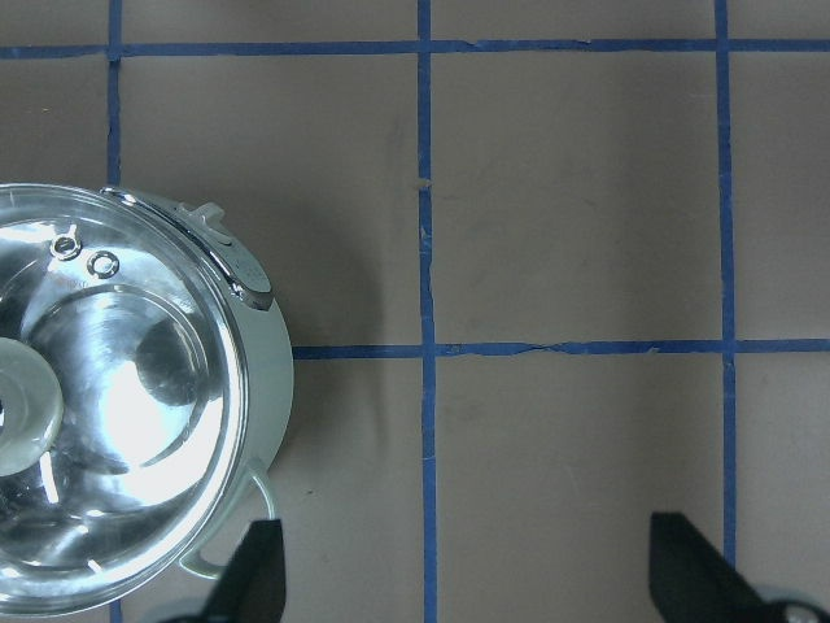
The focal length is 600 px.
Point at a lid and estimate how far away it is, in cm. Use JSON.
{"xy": [144, 430], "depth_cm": 40.4}
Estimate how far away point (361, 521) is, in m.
0.47
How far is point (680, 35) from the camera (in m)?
0.47
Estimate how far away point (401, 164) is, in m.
0.47
